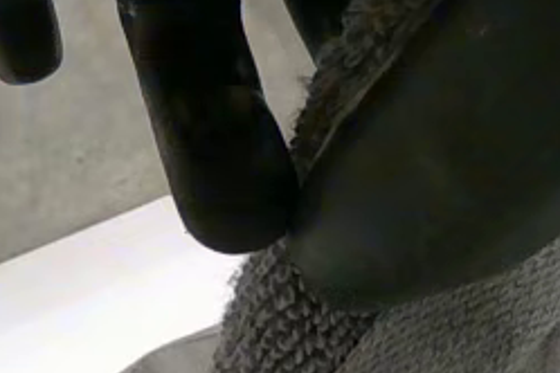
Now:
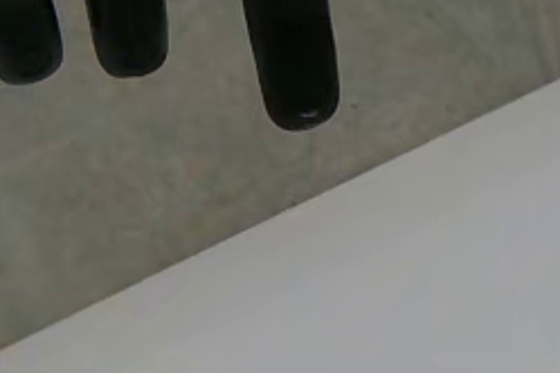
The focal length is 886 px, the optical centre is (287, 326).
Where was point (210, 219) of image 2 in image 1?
out of view
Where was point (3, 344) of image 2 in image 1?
out of view
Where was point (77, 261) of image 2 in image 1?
out of view
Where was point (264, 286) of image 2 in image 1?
out of view
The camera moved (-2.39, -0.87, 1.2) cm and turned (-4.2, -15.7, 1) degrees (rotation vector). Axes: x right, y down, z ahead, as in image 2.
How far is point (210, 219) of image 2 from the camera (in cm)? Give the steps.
Match in image 1: out of view, so can't triangulate
Depth by eye ≈ 67.1 cm
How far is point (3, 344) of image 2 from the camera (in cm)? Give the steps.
Match in image 1: out of view, so can't triangulate
Depth by eye ≈ 67.1 cm
